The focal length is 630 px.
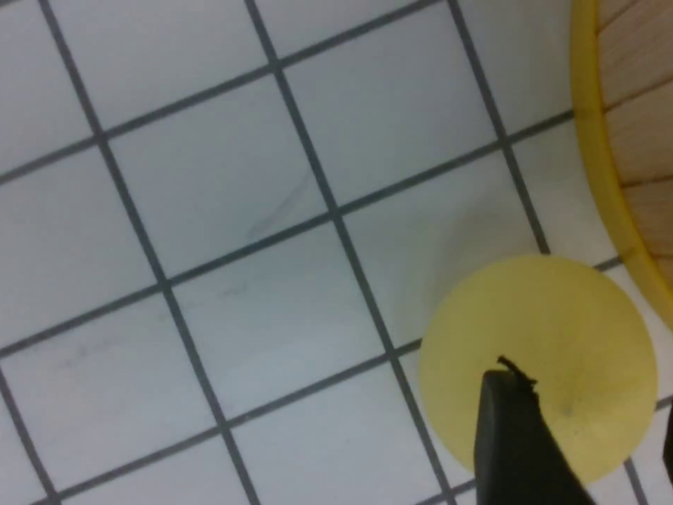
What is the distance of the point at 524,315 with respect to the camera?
0.137 m

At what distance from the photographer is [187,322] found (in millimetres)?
166

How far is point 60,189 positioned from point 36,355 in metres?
0.043

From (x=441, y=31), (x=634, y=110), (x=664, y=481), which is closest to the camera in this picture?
(x=664, y=481)

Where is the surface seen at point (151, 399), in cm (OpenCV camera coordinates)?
(-4.8, 3.8, 16.7)

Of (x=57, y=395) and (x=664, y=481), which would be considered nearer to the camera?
(x=664, y=481)

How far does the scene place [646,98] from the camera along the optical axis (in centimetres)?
12.9

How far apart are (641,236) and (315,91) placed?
3.49 inches

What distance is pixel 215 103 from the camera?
0.164 metres

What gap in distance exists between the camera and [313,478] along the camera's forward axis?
168mm

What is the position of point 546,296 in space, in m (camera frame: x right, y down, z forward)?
(0.046, 0.010, 0.137)

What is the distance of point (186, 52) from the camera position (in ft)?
0.535

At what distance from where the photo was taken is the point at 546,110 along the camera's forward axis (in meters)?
0.164

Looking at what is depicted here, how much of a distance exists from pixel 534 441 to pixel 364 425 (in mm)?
82

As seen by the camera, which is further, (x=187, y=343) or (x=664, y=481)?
(x=187, y=343)

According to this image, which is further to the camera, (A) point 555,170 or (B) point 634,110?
(A) point 555,170

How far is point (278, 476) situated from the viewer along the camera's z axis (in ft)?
0.550

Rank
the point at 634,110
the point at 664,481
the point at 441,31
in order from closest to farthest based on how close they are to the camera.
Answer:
the point at 664,481 < the point at 634,110 < the point at 441,31

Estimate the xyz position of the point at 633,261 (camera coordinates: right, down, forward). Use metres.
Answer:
(0.076, 0.002, 0.160)

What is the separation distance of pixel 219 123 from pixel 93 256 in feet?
0.154

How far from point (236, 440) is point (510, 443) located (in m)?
0.095

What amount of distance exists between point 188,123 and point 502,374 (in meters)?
0.101

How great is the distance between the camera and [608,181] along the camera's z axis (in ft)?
0.502
